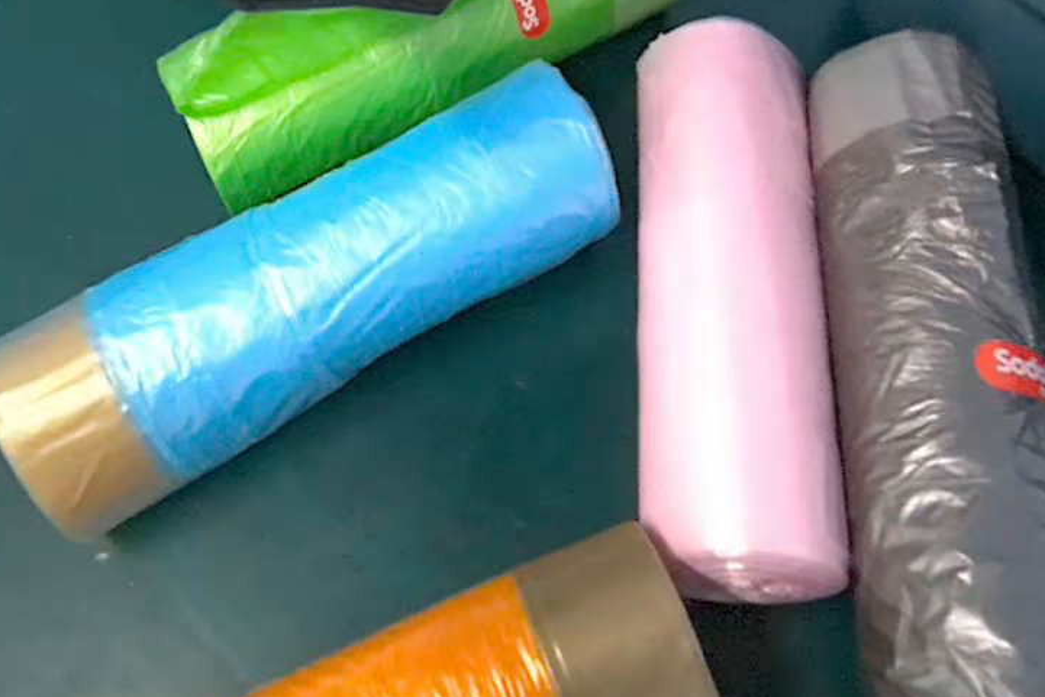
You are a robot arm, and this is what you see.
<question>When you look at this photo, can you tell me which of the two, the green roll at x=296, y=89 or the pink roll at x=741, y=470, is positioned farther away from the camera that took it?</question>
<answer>It's the green roll.</answer>
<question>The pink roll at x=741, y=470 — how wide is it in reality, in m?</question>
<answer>0.041 m</answer>
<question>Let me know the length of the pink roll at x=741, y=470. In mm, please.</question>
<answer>Around 133 mm, longest side.</answer>
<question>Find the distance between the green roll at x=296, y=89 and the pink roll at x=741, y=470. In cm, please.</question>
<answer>The distance is about 14.1 cm.</answer>
